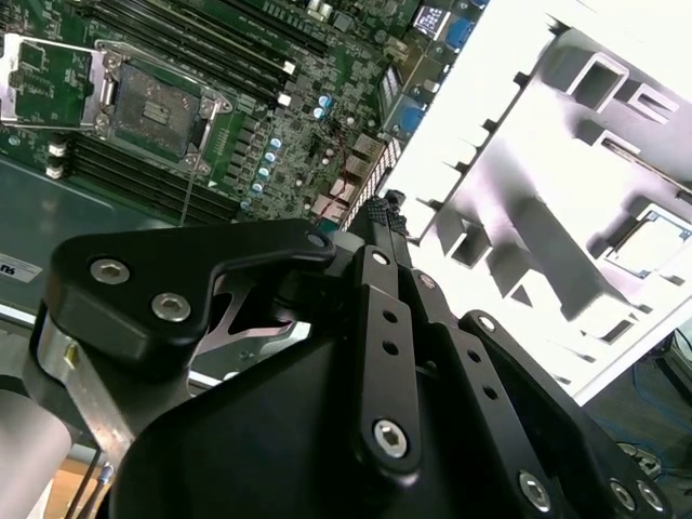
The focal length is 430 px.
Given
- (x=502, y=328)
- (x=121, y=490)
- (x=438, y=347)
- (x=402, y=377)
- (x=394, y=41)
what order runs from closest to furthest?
1. (x=121, y=490)
2. (x=402, y=377)
3. (x=438, y=347)
4. (x=502, y=328)
5. (x=394, y=41)

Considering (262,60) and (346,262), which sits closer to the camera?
(346,262)

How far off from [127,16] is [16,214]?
0.534 feet

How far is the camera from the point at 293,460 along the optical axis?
6.1 centimetres

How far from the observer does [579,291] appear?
0.268 meters

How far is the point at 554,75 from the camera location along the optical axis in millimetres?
307

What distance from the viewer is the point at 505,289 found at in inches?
14.95

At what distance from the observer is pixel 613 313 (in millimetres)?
256

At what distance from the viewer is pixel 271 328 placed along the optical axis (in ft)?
0.348

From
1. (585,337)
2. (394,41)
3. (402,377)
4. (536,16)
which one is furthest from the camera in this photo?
(585,337)

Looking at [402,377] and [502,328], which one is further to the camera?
[502,328]

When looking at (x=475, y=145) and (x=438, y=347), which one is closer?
(x=438, y=347)

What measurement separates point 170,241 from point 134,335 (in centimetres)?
2.6

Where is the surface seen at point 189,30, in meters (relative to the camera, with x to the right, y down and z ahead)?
(-0.107, -0.157, 0.294)

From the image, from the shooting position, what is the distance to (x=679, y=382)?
3.429 ft

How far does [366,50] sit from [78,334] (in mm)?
283

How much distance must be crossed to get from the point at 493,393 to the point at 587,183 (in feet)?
1.107

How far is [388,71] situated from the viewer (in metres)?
0.290

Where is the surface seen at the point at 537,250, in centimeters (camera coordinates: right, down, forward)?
(15.2, -0.6, 33.5)

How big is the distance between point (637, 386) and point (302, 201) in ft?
5.904

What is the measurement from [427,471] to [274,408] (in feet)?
0.088

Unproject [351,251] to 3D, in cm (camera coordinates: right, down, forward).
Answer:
(0.2, -0.2, 12.8)

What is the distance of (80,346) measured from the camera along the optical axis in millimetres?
71
